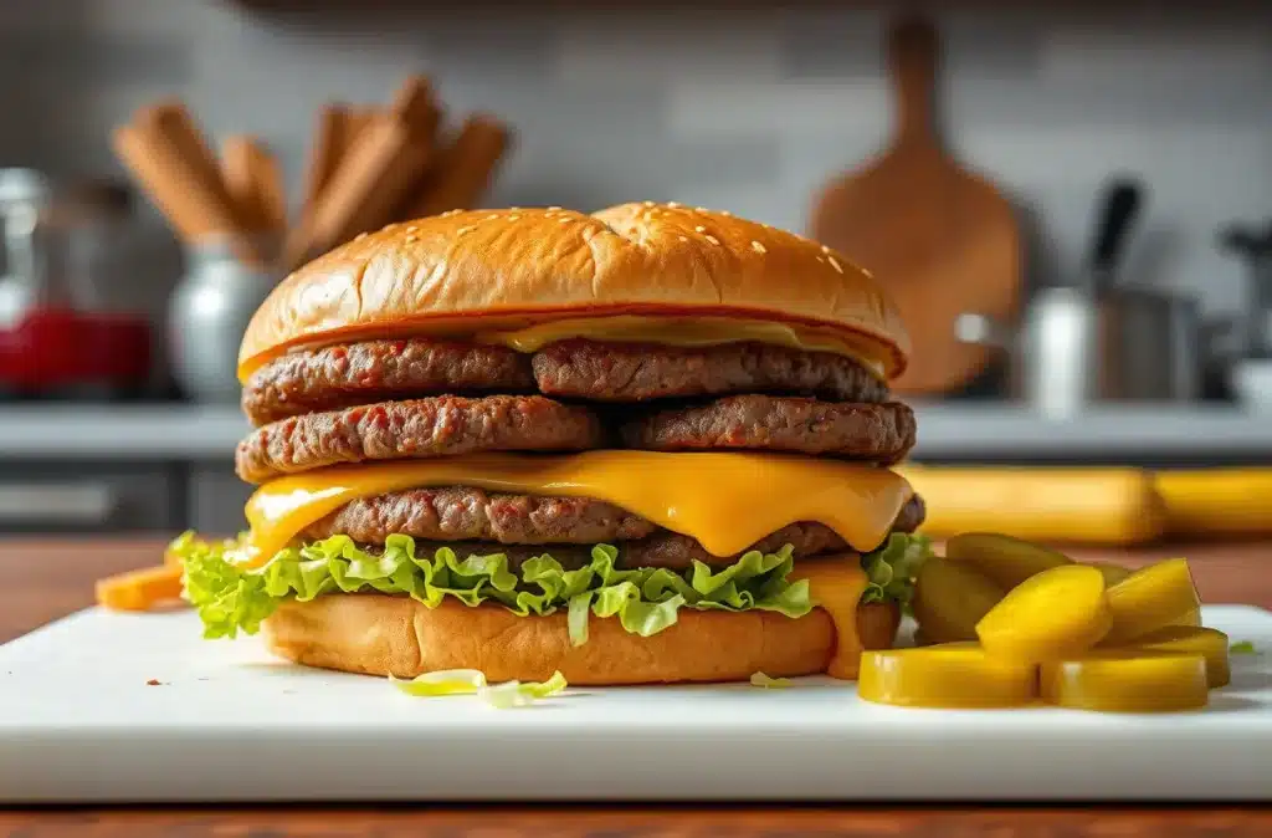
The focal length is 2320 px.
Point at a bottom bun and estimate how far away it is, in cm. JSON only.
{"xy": [549, 644], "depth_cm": 41.1}
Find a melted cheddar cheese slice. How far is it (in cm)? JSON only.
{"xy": [624, 481], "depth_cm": 41.1}
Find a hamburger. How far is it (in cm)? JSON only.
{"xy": [570, 453], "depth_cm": 42.4}
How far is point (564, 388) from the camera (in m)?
0.415
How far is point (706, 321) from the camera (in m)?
0.422
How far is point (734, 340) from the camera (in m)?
0.425
